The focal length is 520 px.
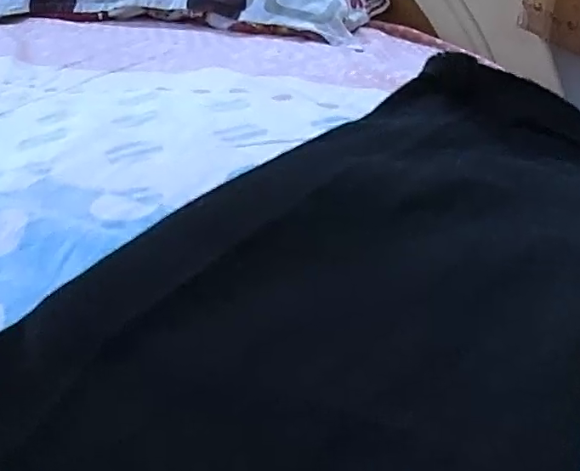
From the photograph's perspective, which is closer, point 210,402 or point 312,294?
point 210,402

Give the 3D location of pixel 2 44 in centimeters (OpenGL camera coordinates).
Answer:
(-35.2, 27.4, -57.6)

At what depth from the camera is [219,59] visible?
0.499 m

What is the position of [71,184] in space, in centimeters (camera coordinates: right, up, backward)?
(-10.2, 2.8, -23.4)

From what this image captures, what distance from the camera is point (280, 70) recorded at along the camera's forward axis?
43.4cm

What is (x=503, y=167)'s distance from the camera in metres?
0.236

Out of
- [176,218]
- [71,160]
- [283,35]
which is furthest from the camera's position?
[283,35]

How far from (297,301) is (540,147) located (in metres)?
0.183

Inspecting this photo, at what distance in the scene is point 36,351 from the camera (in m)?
0.128

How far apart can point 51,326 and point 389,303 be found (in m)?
0.101

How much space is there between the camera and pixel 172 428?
11.9cm

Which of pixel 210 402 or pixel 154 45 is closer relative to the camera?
pixel 210 402

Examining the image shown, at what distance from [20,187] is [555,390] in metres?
0.243

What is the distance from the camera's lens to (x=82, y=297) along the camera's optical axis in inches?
5.75

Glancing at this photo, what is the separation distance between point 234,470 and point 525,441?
8.1 centimetres

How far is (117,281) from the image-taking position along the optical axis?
0.499 ft

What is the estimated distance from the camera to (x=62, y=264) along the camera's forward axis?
18.2cm

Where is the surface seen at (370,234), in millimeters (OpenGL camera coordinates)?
(28, 1, -183)

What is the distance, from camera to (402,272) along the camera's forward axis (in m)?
0.170

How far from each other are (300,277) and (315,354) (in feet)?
0.096

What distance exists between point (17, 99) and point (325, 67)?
0.265 metres

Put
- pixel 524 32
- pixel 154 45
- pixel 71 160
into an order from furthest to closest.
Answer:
pixel 524 32, pixel 154 45, pixel 71 160

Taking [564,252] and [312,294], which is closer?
[312,294]
